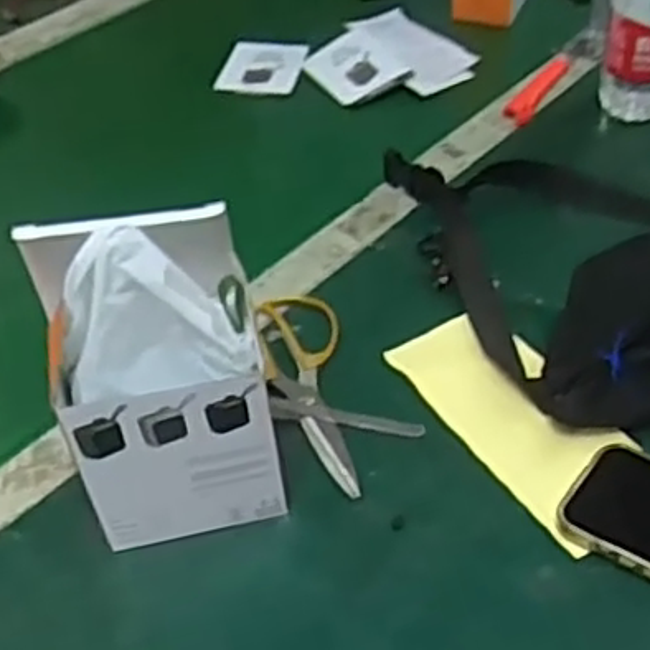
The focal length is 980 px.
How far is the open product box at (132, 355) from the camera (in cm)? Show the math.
Endpoints: (119, 218), (190, 538)
True span: about 16.6 cm
Apparent span = sqrt((190 - 119)^2 + (538 - 218)^2) = 328 px
Depth = focal length * true span / apparent span = 980 * 16.6 / 328 = 49.6 cm
